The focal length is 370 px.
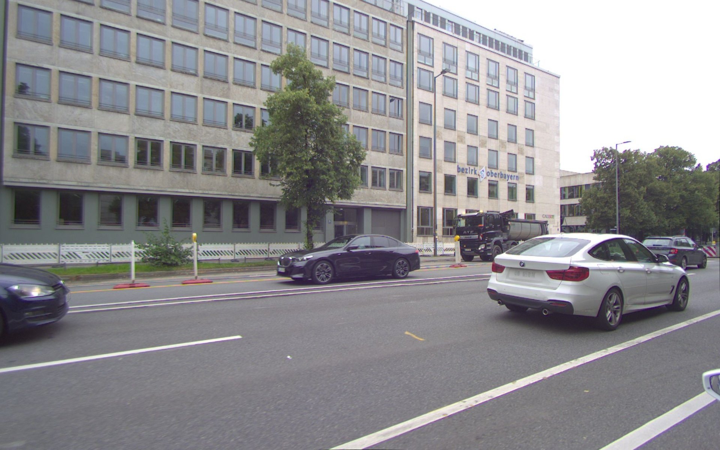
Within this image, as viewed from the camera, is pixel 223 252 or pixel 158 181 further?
pixel 223 252

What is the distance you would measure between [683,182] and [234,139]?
78881mm

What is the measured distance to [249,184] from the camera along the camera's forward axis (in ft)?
82.8

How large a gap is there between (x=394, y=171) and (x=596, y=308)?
2669 centimetres

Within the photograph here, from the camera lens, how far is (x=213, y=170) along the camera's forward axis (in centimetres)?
2411

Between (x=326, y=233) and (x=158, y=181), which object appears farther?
(x=326, y=233)

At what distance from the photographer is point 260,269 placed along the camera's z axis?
16.2 m

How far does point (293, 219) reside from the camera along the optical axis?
3336 cm

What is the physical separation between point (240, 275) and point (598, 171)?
65.3 metres

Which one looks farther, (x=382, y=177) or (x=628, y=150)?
(x=628, y=150)

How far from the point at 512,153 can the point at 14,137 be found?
1578 inches

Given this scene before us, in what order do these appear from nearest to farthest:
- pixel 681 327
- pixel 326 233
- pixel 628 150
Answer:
1. pixel 681 327
2. pixel 326 233
3. pixel 628 150

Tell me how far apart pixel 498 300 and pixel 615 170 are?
70.1m

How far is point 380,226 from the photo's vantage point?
31526mm

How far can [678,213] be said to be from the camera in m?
67.9

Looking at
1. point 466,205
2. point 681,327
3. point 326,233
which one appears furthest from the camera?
point 466,205

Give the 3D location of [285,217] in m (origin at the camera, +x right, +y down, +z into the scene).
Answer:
(-6.91, -0.85, 33.11)

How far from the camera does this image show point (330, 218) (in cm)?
2859

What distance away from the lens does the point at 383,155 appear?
30955 mm

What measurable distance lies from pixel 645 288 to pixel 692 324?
0.81m

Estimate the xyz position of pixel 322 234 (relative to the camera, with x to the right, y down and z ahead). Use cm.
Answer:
(-310, 49, 2840)

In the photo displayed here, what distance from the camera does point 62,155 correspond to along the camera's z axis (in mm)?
20144

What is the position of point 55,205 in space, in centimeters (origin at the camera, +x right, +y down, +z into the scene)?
(-1690, -116, 2032)
